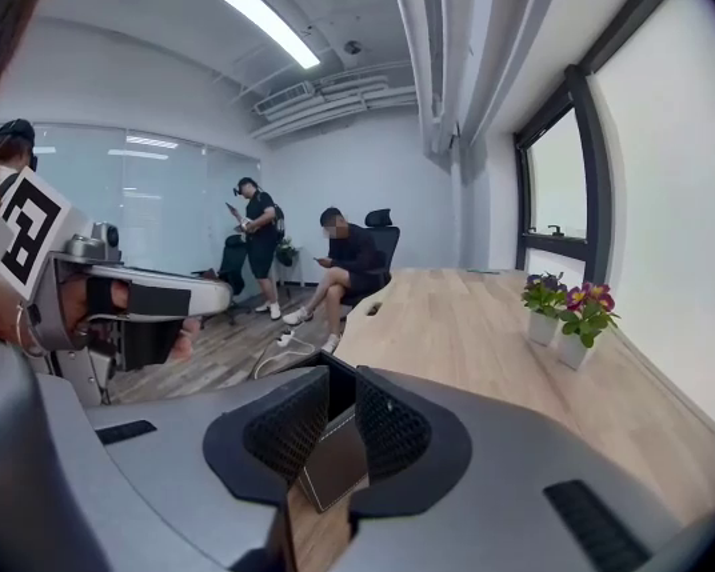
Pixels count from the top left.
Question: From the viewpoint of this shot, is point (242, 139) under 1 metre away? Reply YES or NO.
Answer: NO.

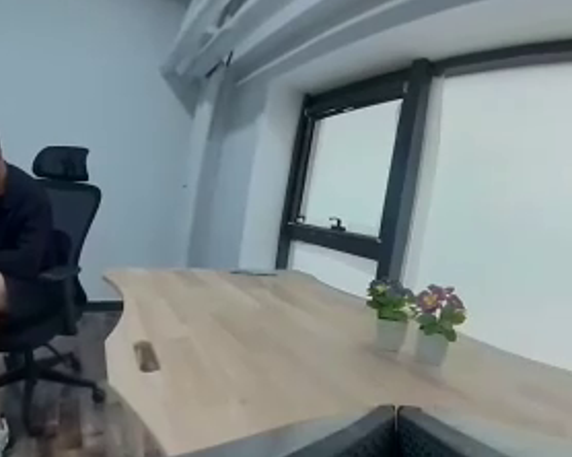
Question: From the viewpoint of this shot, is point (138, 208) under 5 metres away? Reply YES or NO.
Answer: YES.

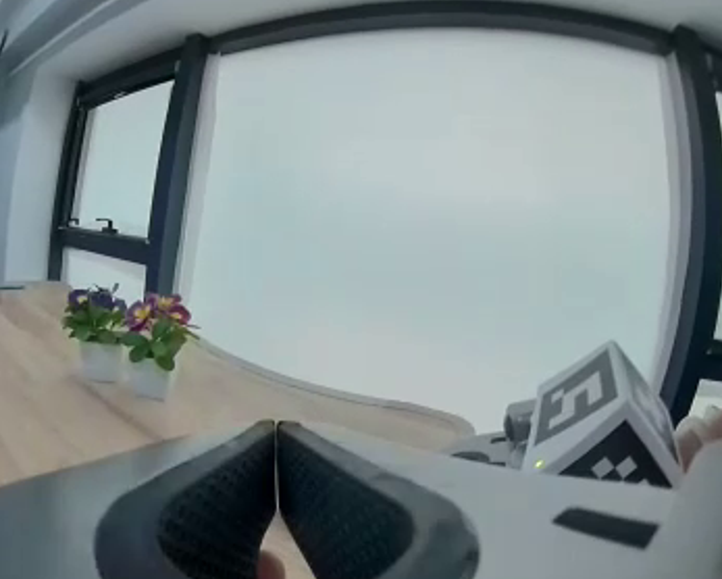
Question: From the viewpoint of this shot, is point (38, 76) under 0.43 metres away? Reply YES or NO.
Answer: NO.

